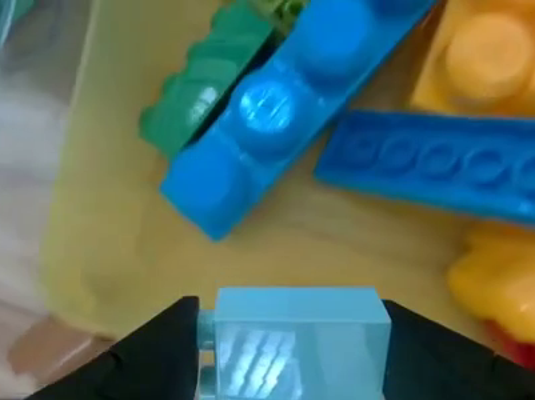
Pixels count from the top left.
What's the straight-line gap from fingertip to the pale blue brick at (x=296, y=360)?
1.7 centimetres
